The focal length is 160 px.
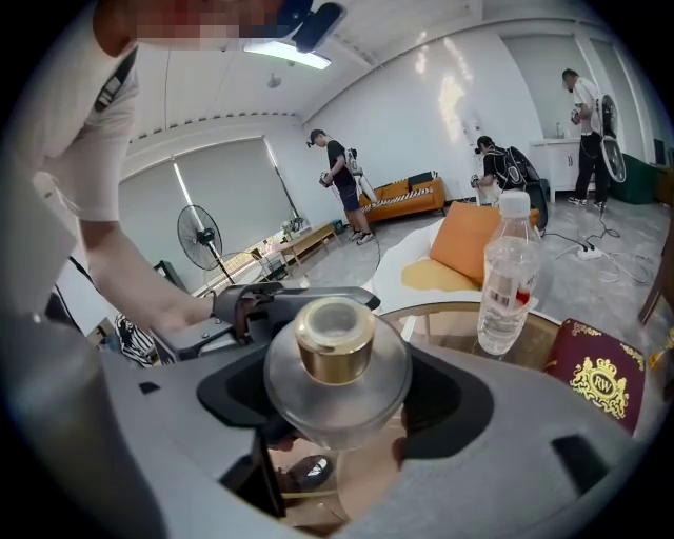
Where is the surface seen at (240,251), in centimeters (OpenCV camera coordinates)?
(-174.1, -26.7, 259.5)

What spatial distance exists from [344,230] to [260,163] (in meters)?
2.44

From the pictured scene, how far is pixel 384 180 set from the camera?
9.745ft

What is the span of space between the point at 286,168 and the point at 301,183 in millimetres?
447

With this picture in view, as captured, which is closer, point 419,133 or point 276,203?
point 419,133

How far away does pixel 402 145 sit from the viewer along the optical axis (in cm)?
236.7

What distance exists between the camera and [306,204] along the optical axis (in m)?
3.32

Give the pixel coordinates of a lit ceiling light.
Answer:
(283, 53)

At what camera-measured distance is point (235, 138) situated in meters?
2.29

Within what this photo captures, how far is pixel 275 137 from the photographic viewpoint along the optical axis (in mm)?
2735

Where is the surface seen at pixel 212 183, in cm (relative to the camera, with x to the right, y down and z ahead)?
(-217.5, -143.3, 215.2)

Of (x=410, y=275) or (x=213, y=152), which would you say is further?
(x=213, y=152)

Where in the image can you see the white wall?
(421, 115)

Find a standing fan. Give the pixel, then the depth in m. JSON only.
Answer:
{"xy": [198, 237], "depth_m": 1.579}

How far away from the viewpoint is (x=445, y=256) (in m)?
0.81

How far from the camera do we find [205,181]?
206.6 cm

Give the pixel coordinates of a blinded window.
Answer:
(228, 174)

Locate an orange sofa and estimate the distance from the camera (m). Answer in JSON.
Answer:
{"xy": [405, 194], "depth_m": 2.555}

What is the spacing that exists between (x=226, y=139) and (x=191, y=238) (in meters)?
2.04

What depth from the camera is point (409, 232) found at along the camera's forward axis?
214.8 cm

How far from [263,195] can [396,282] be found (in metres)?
3.11

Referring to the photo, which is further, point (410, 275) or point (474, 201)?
point (474, 201)
